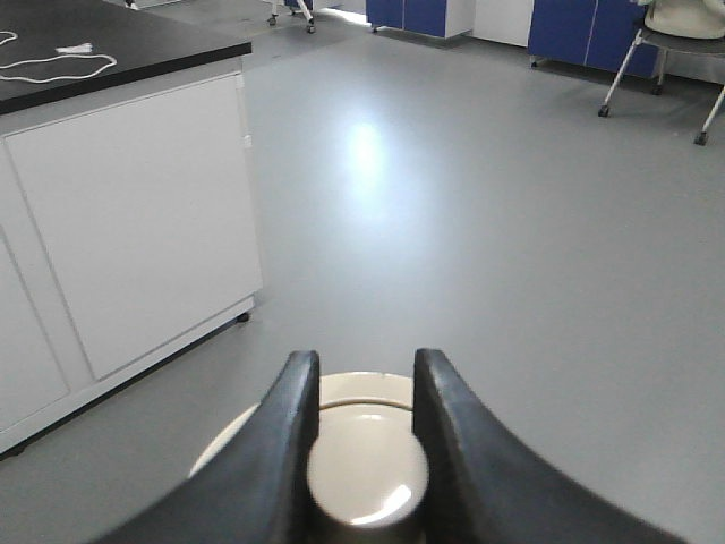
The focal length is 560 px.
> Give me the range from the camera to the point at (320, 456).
Approx. 0.3 ft
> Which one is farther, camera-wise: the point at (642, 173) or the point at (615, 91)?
The point at (615, 91)
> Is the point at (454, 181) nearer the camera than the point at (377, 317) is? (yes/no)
No
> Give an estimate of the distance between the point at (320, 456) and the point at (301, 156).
Approx. 8.6 ft
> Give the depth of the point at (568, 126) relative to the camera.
Approx. 9.3 ft
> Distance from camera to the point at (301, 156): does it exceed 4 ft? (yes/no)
Yes
